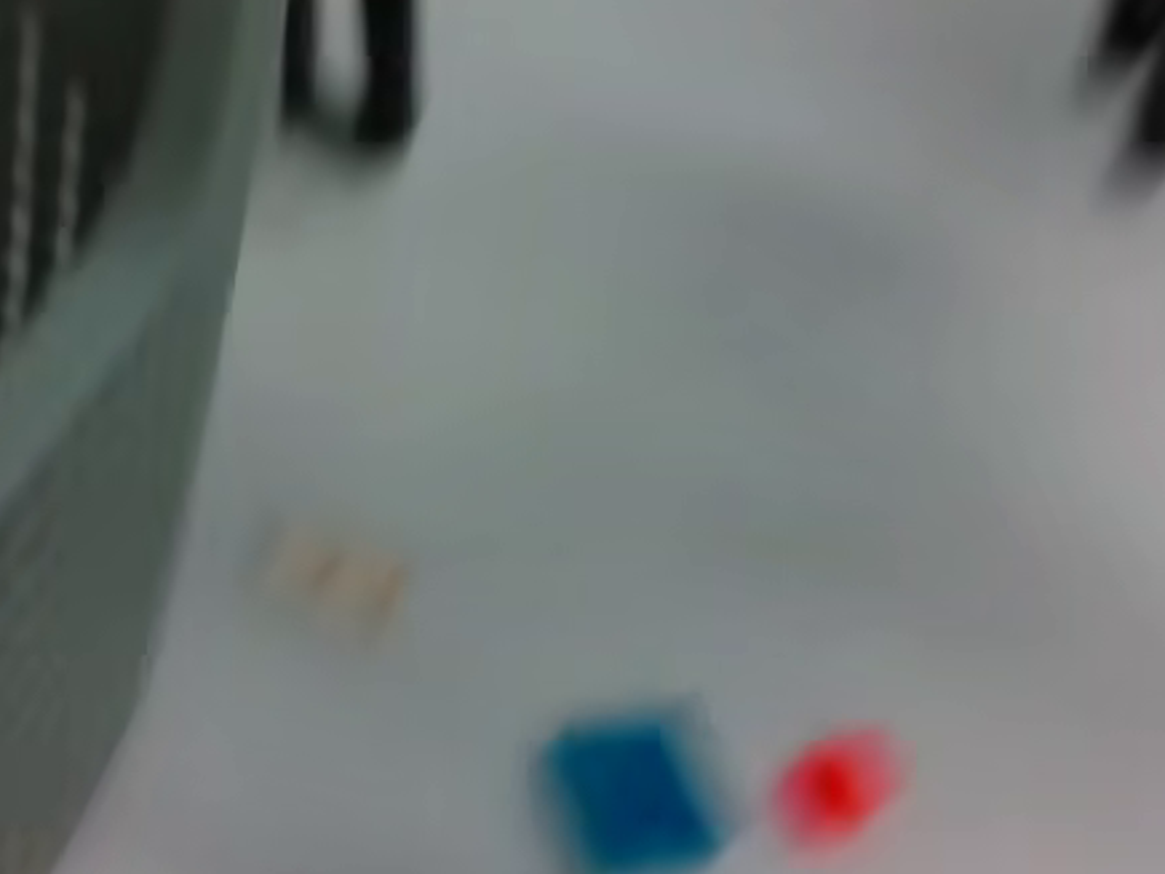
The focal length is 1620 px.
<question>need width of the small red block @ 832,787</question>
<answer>2.4 cm</answer>
